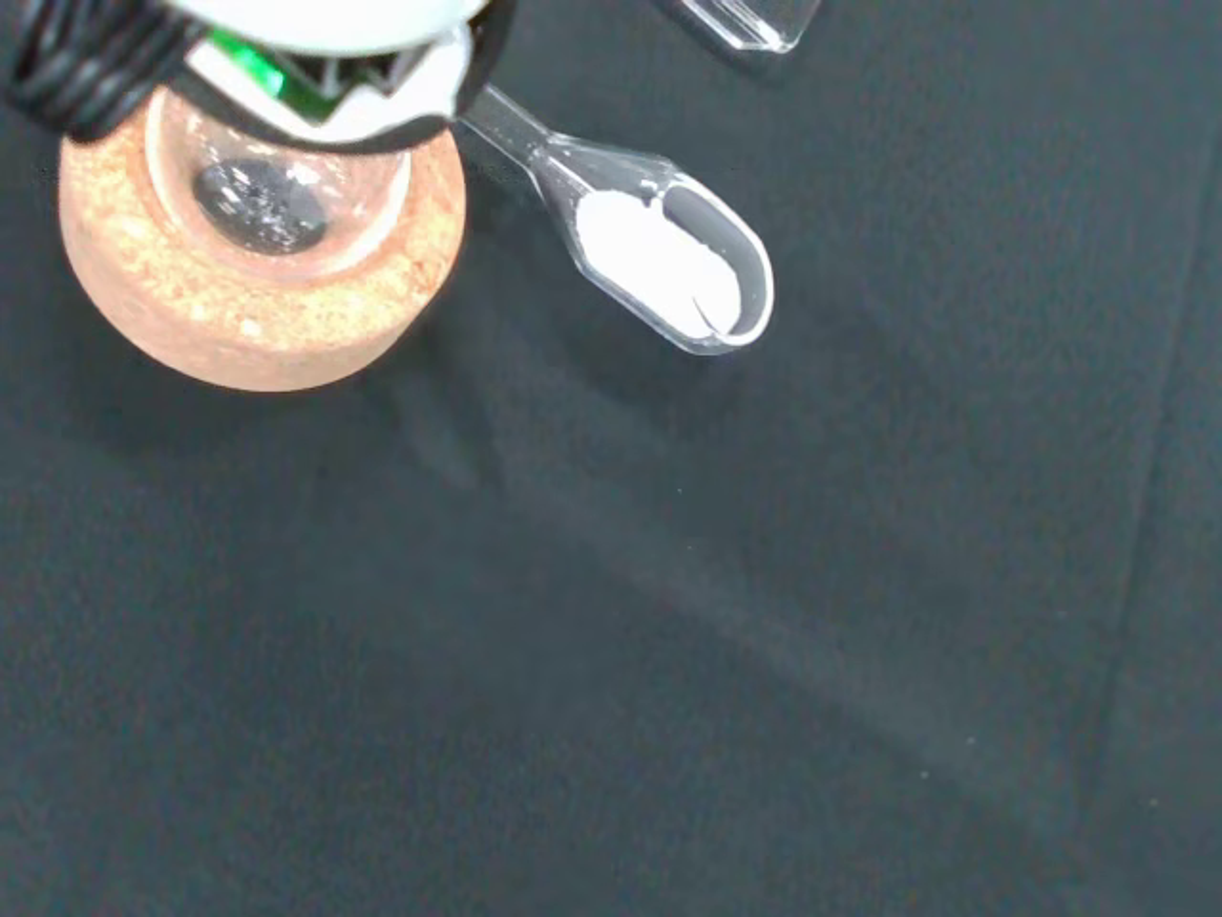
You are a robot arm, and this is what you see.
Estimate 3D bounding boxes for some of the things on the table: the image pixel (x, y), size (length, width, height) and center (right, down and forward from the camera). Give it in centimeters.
- cork ring stand: [212, 310]; [7.7, 5.0, 3.0]; [-7.1, -4.1, 24.5] cm
- clear plastic scoop: [640, 228]; [8.9, 3.1, 2.3]; [0.2, -5.9, 29.3] cm

